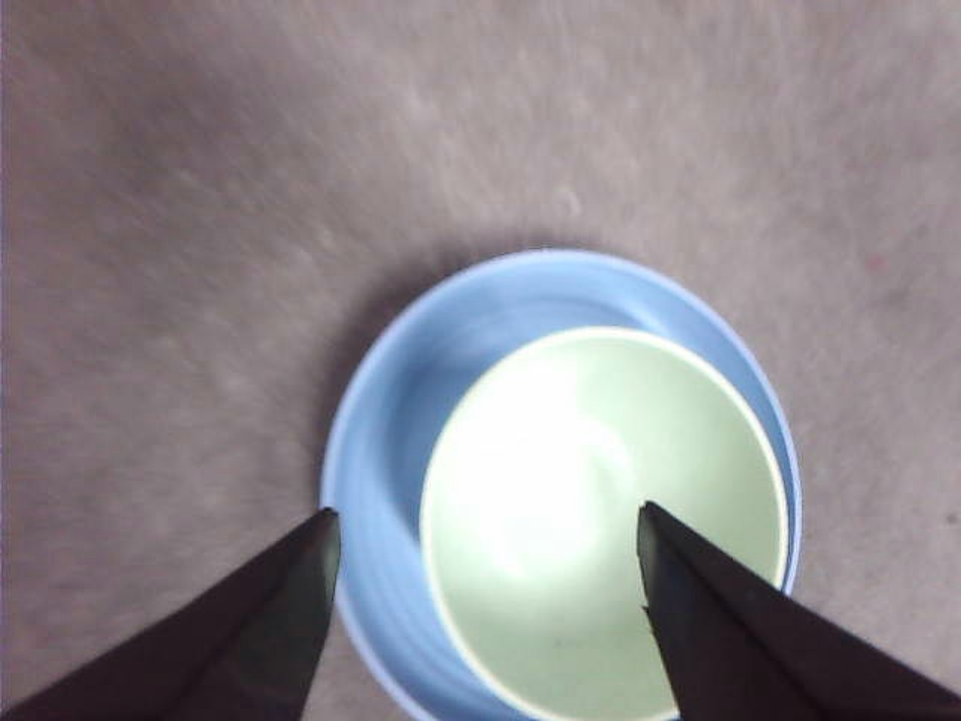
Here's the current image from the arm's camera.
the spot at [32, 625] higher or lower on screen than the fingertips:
Lower
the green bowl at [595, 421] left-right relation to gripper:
Right
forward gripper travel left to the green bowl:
7 inches
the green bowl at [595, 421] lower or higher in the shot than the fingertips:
Higher
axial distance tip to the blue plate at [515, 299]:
7 inches
